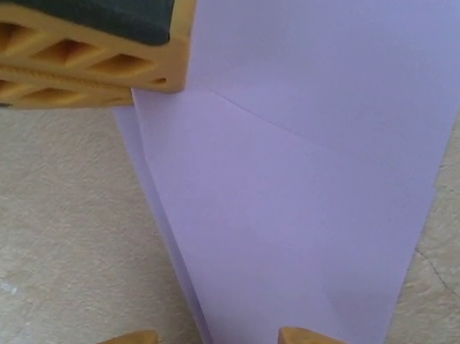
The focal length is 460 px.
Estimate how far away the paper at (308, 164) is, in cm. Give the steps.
Actual span ≈ 8.5 cm
Opposite edges: (124, 109), (430, 201)
Span in the image = √((430 − 124)² + (201 − 109)²) = 320 px
Depth = focal length × actual span / span in the image = 460 × 8.5 / 320 = 12.2 cm
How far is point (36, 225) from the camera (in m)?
0.12
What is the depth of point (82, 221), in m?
0.12
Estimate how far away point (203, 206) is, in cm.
11.9
